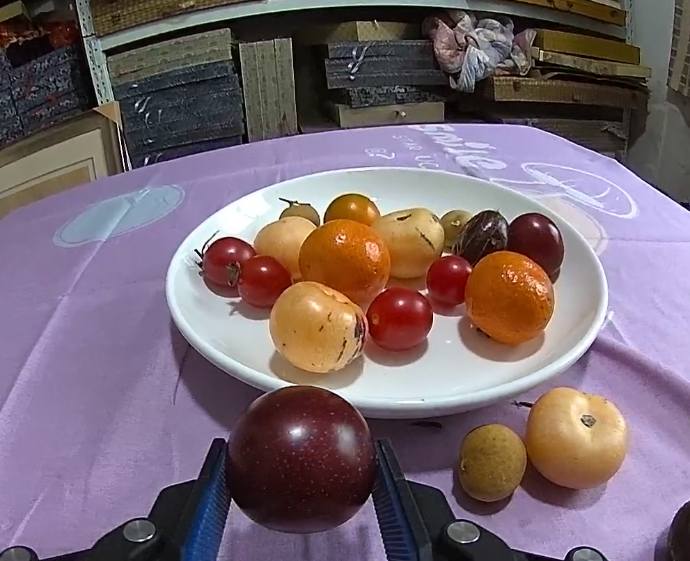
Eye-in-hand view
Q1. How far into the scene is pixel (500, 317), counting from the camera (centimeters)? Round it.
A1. Roughly 20 cm.

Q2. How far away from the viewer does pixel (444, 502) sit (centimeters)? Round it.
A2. Roughly 9 cm.

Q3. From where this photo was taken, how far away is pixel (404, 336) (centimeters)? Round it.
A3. Roughly 20 cm.

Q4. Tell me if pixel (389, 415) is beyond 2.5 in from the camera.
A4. Yes.

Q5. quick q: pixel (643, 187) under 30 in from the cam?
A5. Yes.

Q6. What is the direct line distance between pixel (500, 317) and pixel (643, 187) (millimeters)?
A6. Roughly 452 mm.

